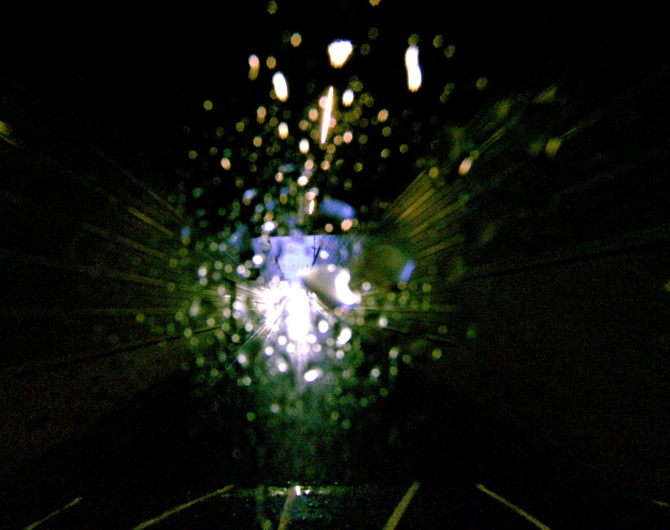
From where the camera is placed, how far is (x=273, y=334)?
14688 mm

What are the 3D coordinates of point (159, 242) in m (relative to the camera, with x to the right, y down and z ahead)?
(-3.20, -0.41, 6.34)

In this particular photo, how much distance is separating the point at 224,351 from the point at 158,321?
4410mm

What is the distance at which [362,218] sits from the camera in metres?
13.4

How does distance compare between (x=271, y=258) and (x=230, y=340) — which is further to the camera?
(x=271, y=258)

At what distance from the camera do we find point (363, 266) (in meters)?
13.0

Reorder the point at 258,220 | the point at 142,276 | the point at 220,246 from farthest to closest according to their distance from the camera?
the point at 258,220 → the point at 220,246 → the point at 142,276

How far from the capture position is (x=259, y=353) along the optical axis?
1020cm

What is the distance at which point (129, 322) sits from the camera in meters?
5.02

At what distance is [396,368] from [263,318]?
52.0 feet

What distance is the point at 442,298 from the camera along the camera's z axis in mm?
5999

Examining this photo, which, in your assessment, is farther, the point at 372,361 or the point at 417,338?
the point at 372,361

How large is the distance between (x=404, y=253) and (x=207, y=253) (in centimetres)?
534

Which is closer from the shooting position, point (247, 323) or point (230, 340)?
point (230, 340)

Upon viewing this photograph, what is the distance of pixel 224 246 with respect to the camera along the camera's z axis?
1212cm

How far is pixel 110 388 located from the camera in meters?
4.39

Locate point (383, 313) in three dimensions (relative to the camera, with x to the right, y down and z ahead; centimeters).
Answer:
(130, 132, 993)

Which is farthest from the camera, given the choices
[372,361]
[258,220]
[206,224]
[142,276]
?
[258,220]

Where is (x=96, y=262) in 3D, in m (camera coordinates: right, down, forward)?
(-2.97, -0.04, 4.24)

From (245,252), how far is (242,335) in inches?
186

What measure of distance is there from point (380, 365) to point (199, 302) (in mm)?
4718

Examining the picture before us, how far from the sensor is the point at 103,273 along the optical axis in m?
4.36

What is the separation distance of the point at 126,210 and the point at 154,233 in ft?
3.35
